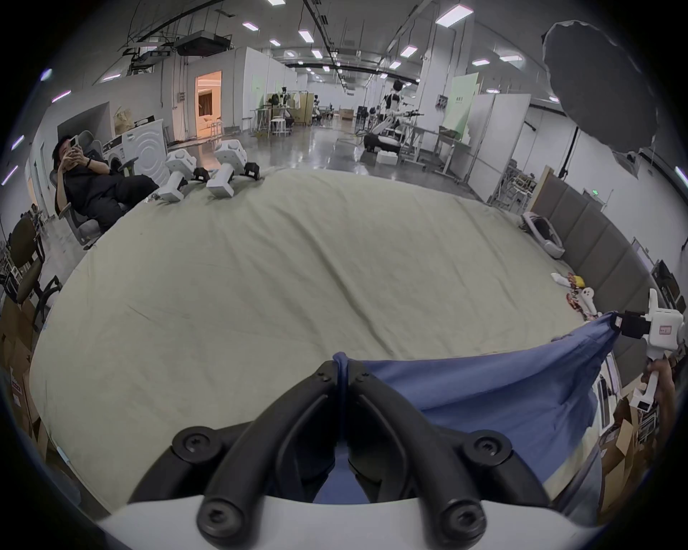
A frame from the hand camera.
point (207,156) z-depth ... 2.92 meters
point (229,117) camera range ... 4.27 meters
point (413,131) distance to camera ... 3.09 meters
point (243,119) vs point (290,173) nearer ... Point (290,173)
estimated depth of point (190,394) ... 0.18 meters
